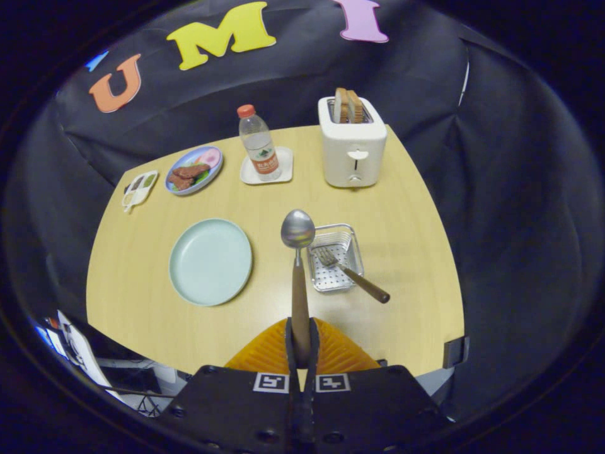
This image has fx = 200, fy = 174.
Query: If I'm looking through this camera, how far away is the point at (x=146, y=193)?
Result: Approximately 51.5 cm.
Query: What is the distance between the camera and the point at (x=424, y=219)?
Result: Roughly 39.1 cm.
Query: Please report the distance between the lens and the point at (x=350, y=98).
Result: Roughly 32.7 cm.
Query: Find the distance between the point at (x=247, y=111) and the camera.
Result: The camera is 29.5 cm from the point at (x=247, y=111).
Query: Are the camera and the point at (x=471, y=243) more than 100 cm apart?
Result: no
Query: Which object has the greater depth, the point at (x=415, y=130) or the point at (x=375, y=234)?
Result: Probably the point at (x=415, y=130).
Query: What's the length of the vector from the point at (x=247, y=111) to the point at (x=424, y=219)?
Result: ~43.6 cm
